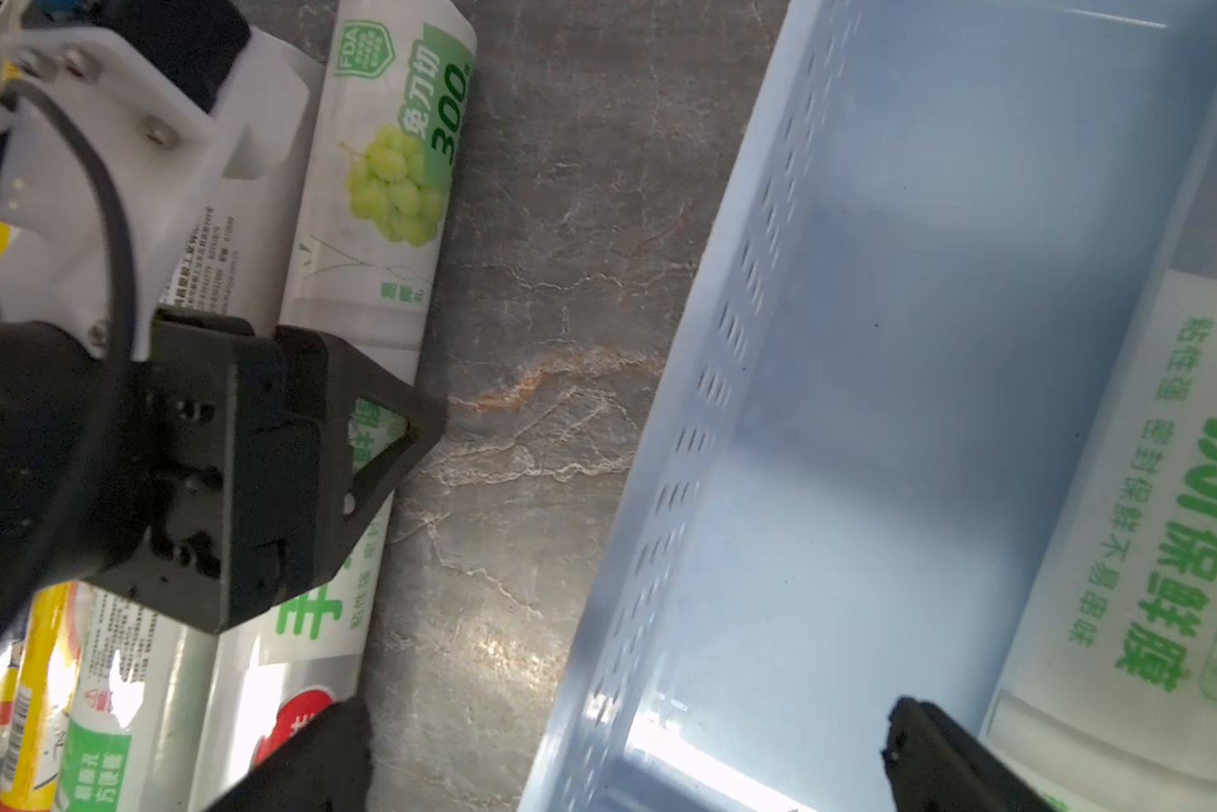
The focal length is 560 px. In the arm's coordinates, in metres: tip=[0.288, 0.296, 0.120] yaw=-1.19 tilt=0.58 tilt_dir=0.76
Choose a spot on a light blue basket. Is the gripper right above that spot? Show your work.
Light blue basket: pixel (983, 98)
Where the gripper would land: (695, 600)
Offset right in the picture: about 0.095 m
Offset up in the picture: about 0.156 m
Picture right, in the arm's axes = (cos(yaw), sin(yaw)) = (cos(-1.19), sin(-1.19)) = (0.372, -0.928)
Picture up, in the arm's axes = (-sin(yaw), cos(yaw)) = (0.928, 0.372)
Move = offset right * picture right + offset up * picture up = 0.095 * (0.372, -0.928) + 0.156 * (0.928, 0.372) = (0.180, -0.030) m
New position = tip + move = (0.288, 0.296) + (0.180, -0.030) = (0.468, 0.266) m
Length of the move = sqrt(0.180^2 + (-0.030)^2) = 0.182 m
Lined up (within 0.02 m)? 0.182 >= 0.02, so no
